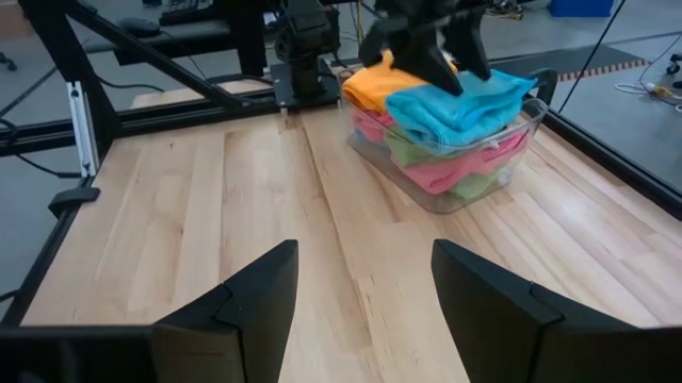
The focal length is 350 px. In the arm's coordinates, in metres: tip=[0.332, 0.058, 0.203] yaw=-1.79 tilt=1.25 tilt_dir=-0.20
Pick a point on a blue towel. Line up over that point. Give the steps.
Blue towel: at (460, 98)
Going straight down, the gripper lands: below the image
Offset right in the image ≈ 0.127 m
Offset up in the image ≈ 0.317 m
Image right, in the arm's axes = (cos(yaw), sin(yaw)) = (cos(-1.79), sin(-1.79)) = (-0.217, -0.976)
Image up, in the arm's axes = (-sin(yaw), cos(yaw)) = (0.976, -0.217)
Move = offset right × image right + offset up × image up = 0.127 × (-0.217, -0.976) + 0.317 × (0.976, -0.217) = (0.282, -0.193) m
Target = tip + move = (0.332, 0.058) + (0.282, -0.193) = (0.614, -0.135) m
Distance to move = √(0.282² + (-0.193)²) = 0.342 m
Lined up before moving (within 0.02 m)? 0.342 ≥ 0.02, so no
